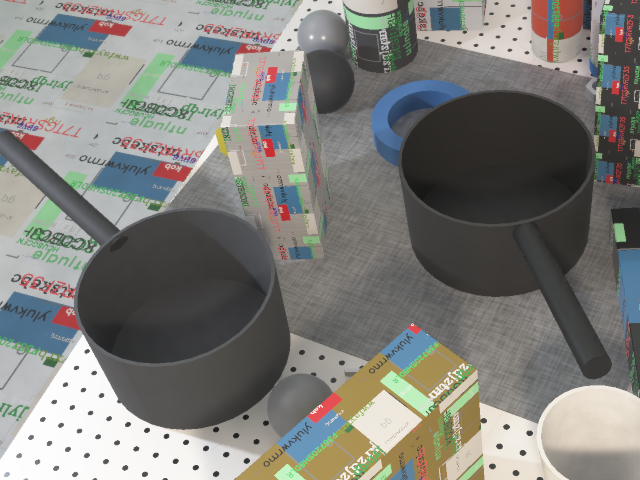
the pot near [503, 183] depth estimate (meters):
1.08
camera-to-ball near [322, 32] distance (meters):
1.21
viewer distance to pixel [192, 303] (meters):
1.04
depth order pixel [278, 220] vs pixel [70, 334] - farther:
pixel [70, 334]
camera-to-pixel [260, 47] distance (meters):
2.56
